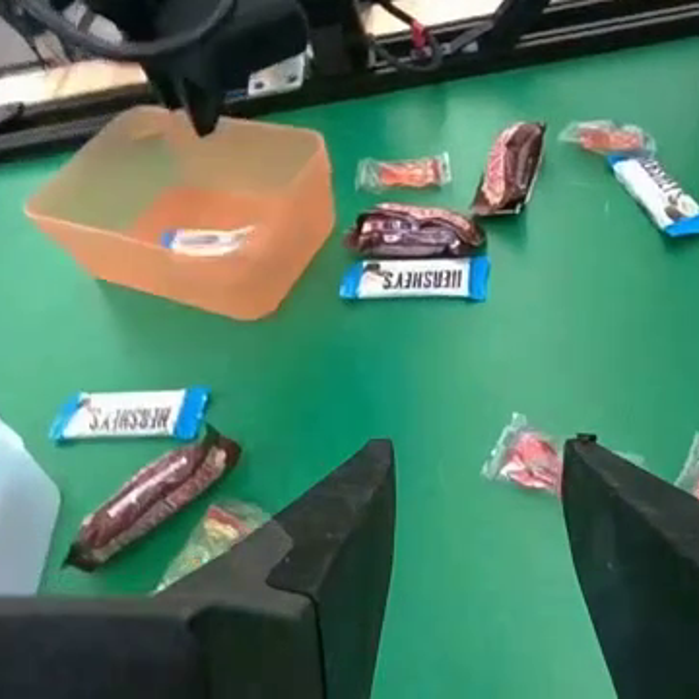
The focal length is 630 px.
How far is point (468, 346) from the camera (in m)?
0.374
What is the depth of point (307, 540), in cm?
6.9
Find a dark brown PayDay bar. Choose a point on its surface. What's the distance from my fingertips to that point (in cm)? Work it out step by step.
Where the fingertips would meet: at (481, 465), depth ≈ 11.0 cm
Dark brown PayDay bar: at (177, 476), depth ≈ 31.8 cm
Forward = object depth − fingertip depth = 31.8 − 11.0 = 20.8 cm
Right of the fingertips ≈ -13.4 cm
Down from the fingertips ≈ 4.2 cm
Total distance = √(forward² + right² + down²) = √(20.8² + (-13.4)² + 4.2²) = 25.1 cm
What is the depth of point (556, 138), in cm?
48.1
